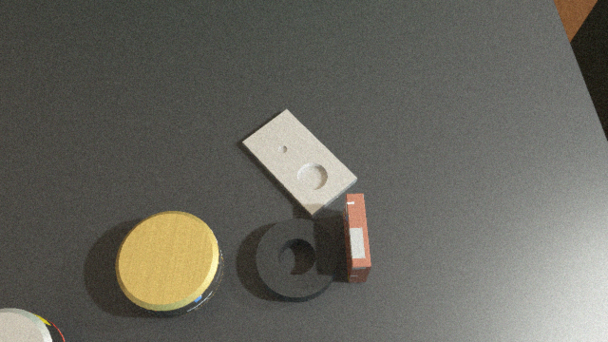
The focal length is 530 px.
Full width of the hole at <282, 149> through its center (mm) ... 8 millimetres
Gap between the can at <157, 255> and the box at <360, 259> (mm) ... 108 millimetres
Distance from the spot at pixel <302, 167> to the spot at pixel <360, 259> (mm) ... 121 millimetres
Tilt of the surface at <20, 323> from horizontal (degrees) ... 0 degrees
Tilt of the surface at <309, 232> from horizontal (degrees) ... 0 degrees
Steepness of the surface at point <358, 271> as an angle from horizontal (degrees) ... 89 degrees
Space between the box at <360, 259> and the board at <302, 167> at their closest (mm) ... 16 millimetres
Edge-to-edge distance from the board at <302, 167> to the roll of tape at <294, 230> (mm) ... 9 millimetres
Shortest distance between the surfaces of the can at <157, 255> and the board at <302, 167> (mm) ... 78 millimetres
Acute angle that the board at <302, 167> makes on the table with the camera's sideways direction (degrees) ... 49 degrees
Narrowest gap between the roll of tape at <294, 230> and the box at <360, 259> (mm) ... 9 millimetres
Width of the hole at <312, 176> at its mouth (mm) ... 28 millimetres
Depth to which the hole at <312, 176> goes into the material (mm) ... 6 millimetres
